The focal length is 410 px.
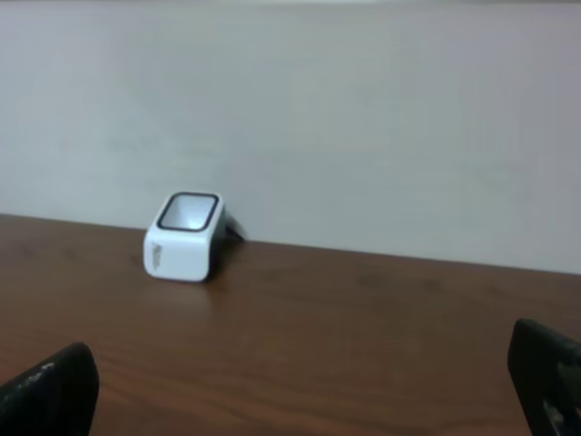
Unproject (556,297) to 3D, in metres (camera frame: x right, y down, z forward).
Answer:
(0.363, 0.108, 0.553)

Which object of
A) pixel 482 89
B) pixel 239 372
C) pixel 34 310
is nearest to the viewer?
pixel 239 372

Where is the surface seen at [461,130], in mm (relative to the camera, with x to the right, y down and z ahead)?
(230, -118, 548)

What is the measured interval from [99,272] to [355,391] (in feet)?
1.24

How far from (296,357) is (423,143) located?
33.7 centimetres

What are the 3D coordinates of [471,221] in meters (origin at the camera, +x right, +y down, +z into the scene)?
(0.261, 0.006, 0.588)

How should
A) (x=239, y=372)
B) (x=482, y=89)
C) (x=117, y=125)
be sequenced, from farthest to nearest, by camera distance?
(x=117, y=125) > (x=482, y=89) > (x=239, y=372)

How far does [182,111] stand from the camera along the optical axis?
61.0 cm

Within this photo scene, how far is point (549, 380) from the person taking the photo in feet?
0.26

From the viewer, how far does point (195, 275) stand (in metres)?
0.53

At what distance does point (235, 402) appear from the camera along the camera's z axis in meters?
0.35

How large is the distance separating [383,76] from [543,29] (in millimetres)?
195

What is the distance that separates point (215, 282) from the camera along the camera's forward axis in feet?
1.79

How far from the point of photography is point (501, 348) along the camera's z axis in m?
0.44

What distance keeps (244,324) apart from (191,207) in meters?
0.19

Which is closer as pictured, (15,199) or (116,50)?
(116,50)

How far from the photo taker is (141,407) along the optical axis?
346mm

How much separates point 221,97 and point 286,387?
0.41 m

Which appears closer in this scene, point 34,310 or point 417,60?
point 34,310

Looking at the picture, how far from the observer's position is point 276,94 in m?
0.58

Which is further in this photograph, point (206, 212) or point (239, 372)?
point (206, 212)

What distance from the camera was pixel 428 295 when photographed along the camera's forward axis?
53.9 centimetres

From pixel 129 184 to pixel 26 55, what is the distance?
0.25m
